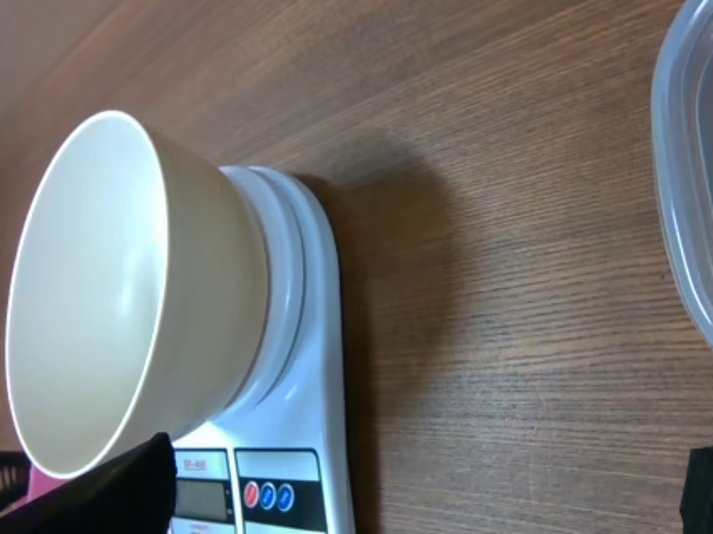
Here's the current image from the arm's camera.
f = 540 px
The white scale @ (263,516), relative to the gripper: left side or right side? I'm going with left.
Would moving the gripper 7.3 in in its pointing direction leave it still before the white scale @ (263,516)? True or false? false
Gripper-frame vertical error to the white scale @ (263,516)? You'd move 6.2 in down.
